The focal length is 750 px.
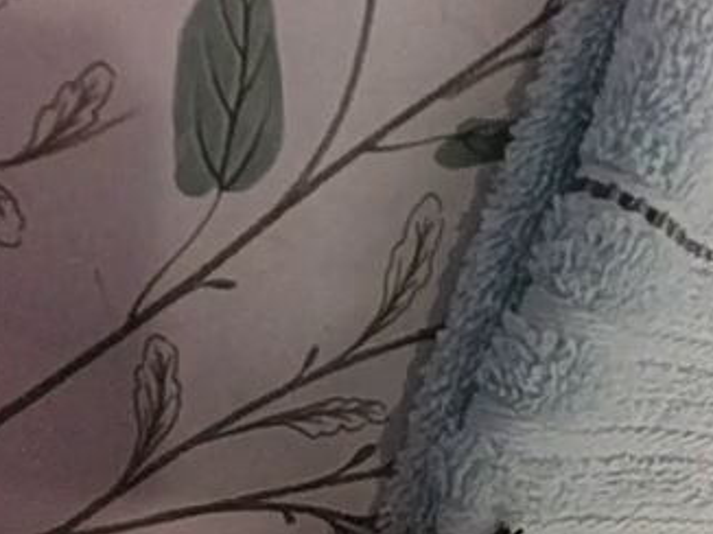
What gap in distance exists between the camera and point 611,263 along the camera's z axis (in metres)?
0.103

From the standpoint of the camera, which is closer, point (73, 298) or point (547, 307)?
point (73, 298)

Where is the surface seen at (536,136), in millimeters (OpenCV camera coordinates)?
(25, -18, 99)

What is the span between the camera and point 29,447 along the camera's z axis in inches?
3.15

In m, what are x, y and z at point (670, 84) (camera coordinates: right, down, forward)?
(0.047, -0.027, 0.102)

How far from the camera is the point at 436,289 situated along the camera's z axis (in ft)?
0.324

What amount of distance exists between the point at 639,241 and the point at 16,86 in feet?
0.282

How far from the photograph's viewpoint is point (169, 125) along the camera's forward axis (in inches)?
3.17

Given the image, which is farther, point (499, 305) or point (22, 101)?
point (499, 305)

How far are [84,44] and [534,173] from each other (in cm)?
6.1

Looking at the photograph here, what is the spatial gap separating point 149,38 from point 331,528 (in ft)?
0.219

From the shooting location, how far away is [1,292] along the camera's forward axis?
0.076 m

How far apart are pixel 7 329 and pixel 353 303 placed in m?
0.042

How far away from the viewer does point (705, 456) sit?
0.121 metres

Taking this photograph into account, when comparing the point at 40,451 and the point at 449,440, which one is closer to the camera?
the point at 40,451

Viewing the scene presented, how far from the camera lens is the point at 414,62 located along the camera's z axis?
91 millimetres

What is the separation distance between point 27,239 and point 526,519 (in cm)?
7.9

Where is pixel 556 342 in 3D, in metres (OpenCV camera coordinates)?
(0.028, 0.011, 0.103)

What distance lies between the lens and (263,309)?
0.292 feet

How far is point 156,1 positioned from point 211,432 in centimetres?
5.0

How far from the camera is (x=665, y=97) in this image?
102 millimetres
